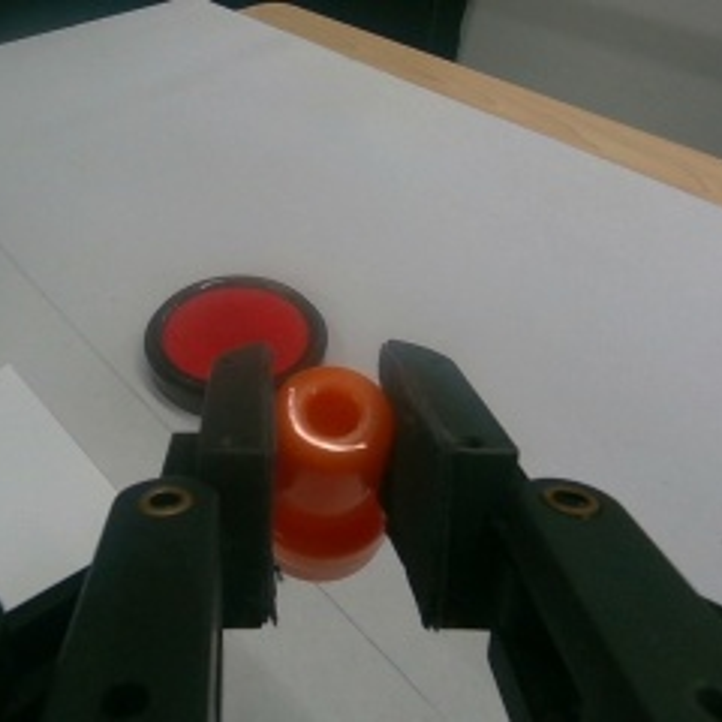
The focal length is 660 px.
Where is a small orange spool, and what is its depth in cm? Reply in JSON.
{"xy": [335, 419], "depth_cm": 9.6}
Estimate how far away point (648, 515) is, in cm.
20.7
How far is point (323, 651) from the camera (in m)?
0.18
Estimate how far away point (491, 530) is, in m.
0.07
